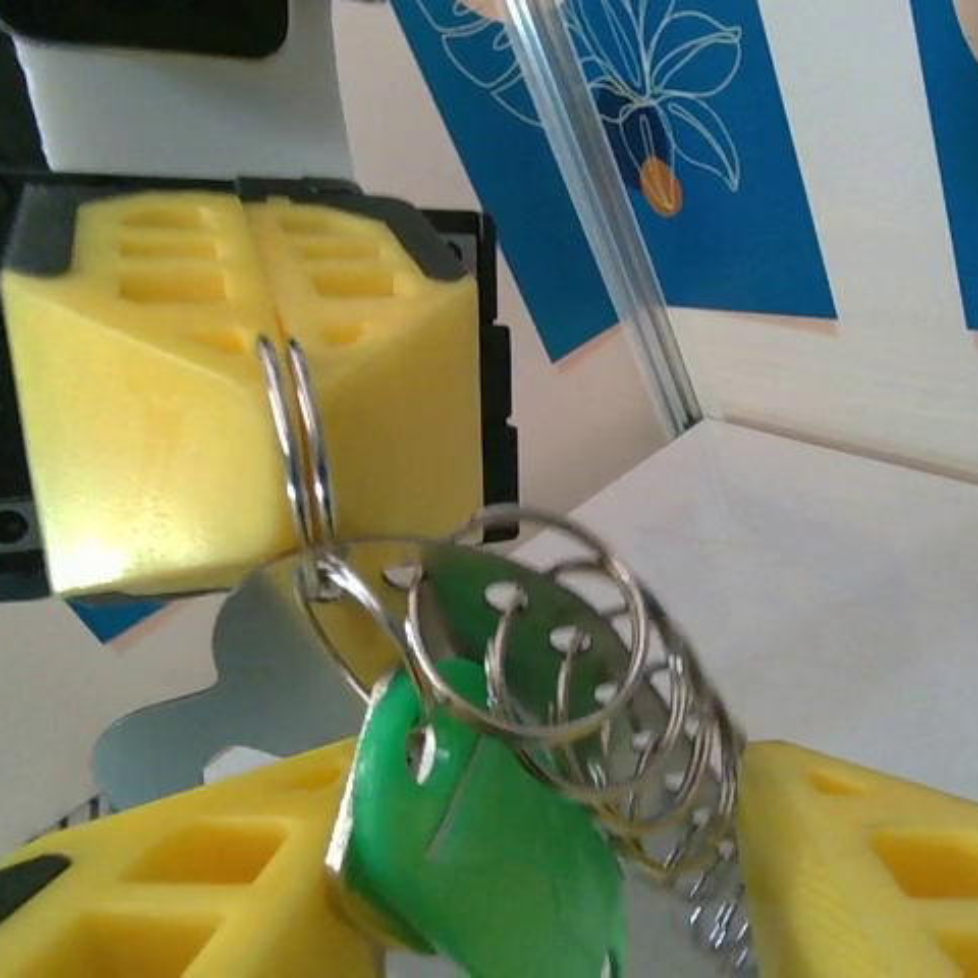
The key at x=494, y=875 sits 17 mm from the gripper's fingertips.
